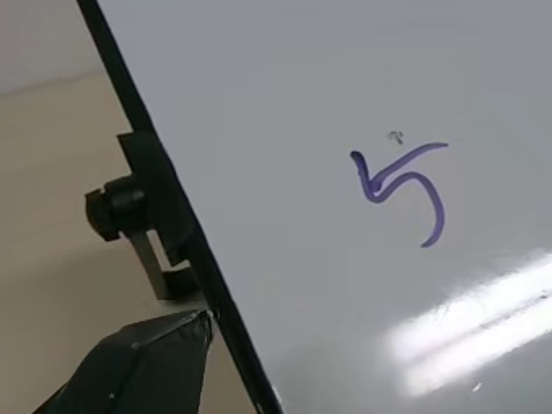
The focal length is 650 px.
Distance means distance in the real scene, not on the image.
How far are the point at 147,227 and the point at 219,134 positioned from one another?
2.8 cm

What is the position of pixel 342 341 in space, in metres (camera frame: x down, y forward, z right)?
(0.028, 0.132, 0.014)

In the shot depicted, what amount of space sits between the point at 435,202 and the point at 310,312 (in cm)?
4.0

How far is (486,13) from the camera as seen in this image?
176 mm

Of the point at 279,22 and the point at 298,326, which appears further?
the point at 279,22

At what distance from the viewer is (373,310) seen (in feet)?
0.444

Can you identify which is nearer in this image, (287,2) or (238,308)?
(238,308)

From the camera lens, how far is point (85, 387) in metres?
0.073

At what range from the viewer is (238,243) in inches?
5.55

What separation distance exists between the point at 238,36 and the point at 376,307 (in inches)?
3.01

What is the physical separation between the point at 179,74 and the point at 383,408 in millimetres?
91

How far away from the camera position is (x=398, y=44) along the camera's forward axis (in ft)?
0.554

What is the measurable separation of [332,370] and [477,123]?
74 mm

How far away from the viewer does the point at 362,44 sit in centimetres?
16.8

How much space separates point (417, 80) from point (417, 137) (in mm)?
17

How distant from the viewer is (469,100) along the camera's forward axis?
6.38 inches

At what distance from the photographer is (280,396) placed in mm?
126

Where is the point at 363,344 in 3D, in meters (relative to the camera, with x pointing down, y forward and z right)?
(0.029, 0.132, 0.018)

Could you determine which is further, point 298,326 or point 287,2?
point 287,2

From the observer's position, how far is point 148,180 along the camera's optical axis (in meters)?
0.143

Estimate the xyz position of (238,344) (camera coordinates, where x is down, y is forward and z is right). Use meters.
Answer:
(0.028, 0.131, -0.008)
